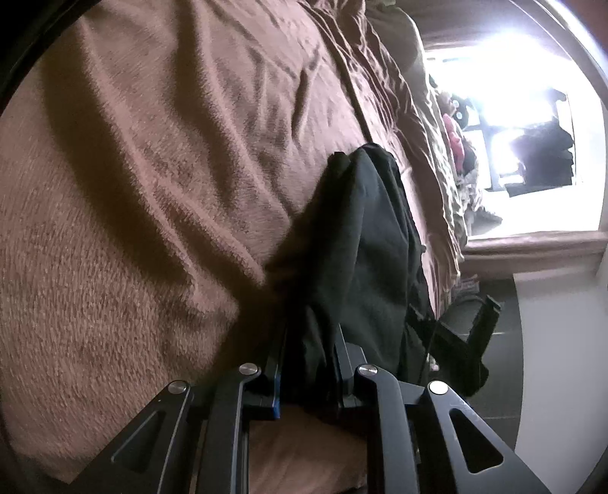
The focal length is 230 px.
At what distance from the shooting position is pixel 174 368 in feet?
0.29

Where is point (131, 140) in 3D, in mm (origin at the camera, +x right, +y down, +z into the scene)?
(-81, -57, 74)

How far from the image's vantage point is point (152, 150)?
0.09 m

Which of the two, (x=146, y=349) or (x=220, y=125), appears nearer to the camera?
(x=146, y=349)

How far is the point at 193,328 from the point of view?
0.10m

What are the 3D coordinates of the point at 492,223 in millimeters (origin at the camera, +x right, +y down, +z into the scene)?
(1777, -368, 1666)

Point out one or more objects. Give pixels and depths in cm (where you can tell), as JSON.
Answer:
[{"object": "brown blanket", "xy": [144, 189], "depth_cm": 8.4}, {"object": "black garment", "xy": [364, 243]}]

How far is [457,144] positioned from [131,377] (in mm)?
1947

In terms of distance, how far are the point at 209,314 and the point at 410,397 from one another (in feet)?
0.32

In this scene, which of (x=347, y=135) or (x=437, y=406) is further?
(x=347, y=135)

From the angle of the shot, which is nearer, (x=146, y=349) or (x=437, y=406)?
(x=437, y=406)

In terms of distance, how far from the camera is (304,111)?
194 millimetres

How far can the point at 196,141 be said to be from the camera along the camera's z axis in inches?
4.18

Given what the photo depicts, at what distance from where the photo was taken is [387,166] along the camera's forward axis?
26.7 centimetres

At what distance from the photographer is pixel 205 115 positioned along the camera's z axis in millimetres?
109

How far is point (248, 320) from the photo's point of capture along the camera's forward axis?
0.425 ft

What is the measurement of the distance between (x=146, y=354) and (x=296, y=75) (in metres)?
0.28

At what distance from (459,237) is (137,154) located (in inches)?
54.39
